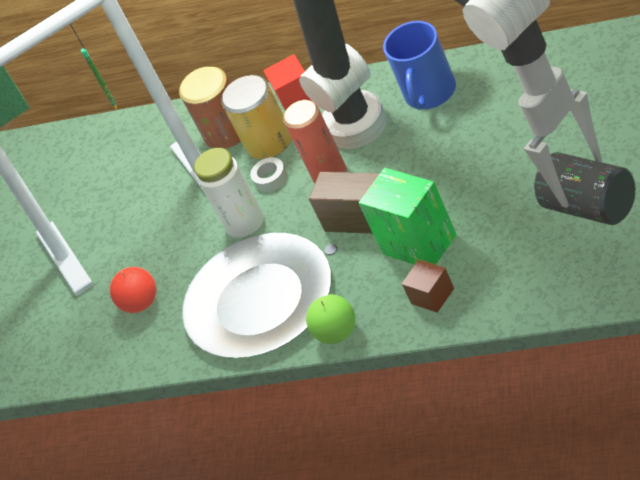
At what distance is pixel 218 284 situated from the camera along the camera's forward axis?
288.5 cm

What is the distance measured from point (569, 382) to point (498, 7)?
1.386 m

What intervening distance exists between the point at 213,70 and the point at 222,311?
0.391 metres

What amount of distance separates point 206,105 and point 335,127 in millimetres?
194

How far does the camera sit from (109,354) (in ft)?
9.437

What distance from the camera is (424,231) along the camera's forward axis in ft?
8.992

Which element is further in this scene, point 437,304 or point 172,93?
point 172,93

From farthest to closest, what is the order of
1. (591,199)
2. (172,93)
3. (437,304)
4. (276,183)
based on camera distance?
1. (172,93)
2. (276,183)
3. (437,304)
4. (591,199)

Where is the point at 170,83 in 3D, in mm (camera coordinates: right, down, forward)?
(-253, -265, 3465)

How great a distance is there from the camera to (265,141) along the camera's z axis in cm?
299.8

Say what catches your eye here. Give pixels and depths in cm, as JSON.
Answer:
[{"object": "can", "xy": [256, 117], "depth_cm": 296.3}, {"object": "box", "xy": [407, 217], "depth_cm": 270.3}]

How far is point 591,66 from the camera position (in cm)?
293.4

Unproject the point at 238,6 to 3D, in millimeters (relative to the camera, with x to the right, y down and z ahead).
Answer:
(-132, -378, 3317)

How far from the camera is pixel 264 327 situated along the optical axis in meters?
2.808

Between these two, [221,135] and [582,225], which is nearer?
[582,225]

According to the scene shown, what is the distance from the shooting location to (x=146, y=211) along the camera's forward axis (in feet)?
9.979

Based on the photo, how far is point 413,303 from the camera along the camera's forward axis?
9.016ft

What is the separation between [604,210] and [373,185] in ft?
1.186
